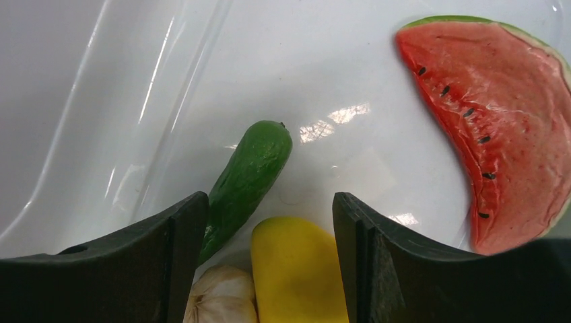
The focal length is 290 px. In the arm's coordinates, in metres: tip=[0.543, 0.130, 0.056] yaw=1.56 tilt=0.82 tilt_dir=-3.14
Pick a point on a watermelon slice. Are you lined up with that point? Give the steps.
Watermelon slice: pixel (492, 77)
Spot straight below the gripper: (270, 195)
Gap right in the image ≈ 0.118 m
Gap up in the image ≈ 0.063 m
Image right, in the arm's axes = (cos(yaw), sin(yaw)) = (cos(1.56), sin(1.56)) = (0.011, 1.000)
Image up, in the arm's axes = (-sin(yaw), cos(yaw)) = (-1.000, 0.011)
Move = gap right · image right + gap up · image up = 0.118 · (0.011, 1.000) + 0.063 · (-1.000, 0.011) = (-0.062, 0.119) m
New position = tip + move = (0.543, 0.130) + (-0.062, 0.119) = (0.481, 0.249) m
Distance to move = √((-0.062)² + 0.119²) = 0.134 m
Lined up (within 0.02 m)? 0.134 ≥ 0.02, so no
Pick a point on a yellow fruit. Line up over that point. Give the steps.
Yellow fruit: pixel (298, 284)
Spot straight below the gripper: (270, 195)
Gap right in the image ≈ 0.013 m
Gap up in the image ≈ -0.040 m
Image right, in the arm's axes = (cos(yaw), sin(yaw)) = (cos(1.56), sin(1.56)) = (0.011, 1.000)
Image up, in the arm's axes = (-sin(yaw), cos(yaw)) = (-1.000, 0.011)
Move = gap right · image right + gap up · image up = 0.013 · (0.011, 1.000) + (-0.040) · (-1.000, 0.011) = (0.040, 0.013) m
New position = tip + move = (0.543, 0.130) + (0.040, 0.013) = (0.583, 0.143) m
Distance to move = √(0.040² + 0.013²) = 0.042 m
Already lined up (within 0.02 m)? 0.042 ≥ 0.02, so no
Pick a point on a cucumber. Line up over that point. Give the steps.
Cucumber: pixel (256, 163)
Spot straight below the gripper: (270, 195)
Gap right in the image ≈ -0.007 m
Gap up in the image ≈ 0.018 m
Image right, in the arm's axes = (cos(yaw), sin(yaw)) = (cos(1.56), sin(1.56)) = (0.011, 1.000)
Image up, in the arm's axes = (-sin(yaw), cos(yaw)) = (-1.000, 0.011)
Move = gap right · image right + gap up · image up = -0.007 · (0.011, 1.000) + 0.018 · (-1.000, 0.011) = (-0.018, -0.007) m
New position = tip + move = (0.543, 0.130) + (-0.018, -0.007) = (0.525, 0.123) m
Distance to move = √((-0.018)² + (-0.007)²) = 0.019 m
Already lined up (within 0.02 m)? 0.019 < 0.02, so yes
